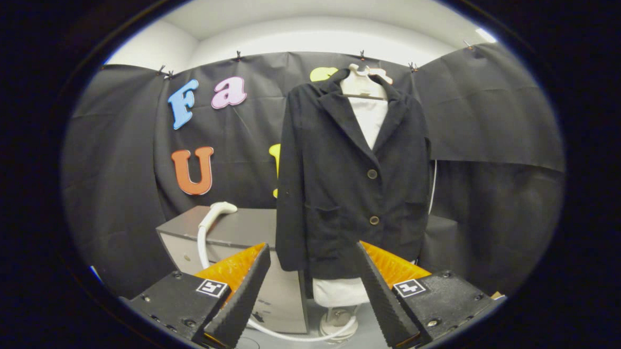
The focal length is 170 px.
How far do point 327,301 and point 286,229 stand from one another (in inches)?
13.21

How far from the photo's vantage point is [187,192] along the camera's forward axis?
2.685ft

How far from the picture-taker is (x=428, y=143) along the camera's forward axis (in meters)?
0.412

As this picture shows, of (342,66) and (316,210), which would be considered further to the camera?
(342,66)

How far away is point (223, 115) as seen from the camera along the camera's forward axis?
78.1cm

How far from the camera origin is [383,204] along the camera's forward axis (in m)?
0.386

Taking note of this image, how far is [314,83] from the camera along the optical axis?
16.58 inches

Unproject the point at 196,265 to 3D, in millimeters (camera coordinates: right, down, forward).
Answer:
(-399, 356, 398)

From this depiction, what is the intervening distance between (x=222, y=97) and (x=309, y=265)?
97.6 cm

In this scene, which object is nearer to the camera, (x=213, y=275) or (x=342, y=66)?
(x=213, y=275)

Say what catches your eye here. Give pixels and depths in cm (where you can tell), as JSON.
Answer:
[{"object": "grey tabletop", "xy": [237, 232], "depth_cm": 46.7}, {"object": "white hose", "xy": [292, 339]}, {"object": "hanger", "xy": [363, 84]}]

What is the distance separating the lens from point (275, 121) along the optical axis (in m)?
0.808

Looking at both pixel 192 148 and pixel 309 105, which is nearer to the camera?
pixel 309 105

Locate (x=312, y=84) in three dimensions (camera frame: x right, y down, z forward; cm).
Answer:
(0.4, -28.9, 41.4)

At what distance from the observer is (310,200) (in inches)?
15.09

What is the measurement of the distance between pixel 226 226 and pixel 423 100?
1.319 metres

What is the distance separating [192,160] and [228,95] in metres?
0.463

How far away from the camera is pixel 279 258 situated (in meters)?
0.388
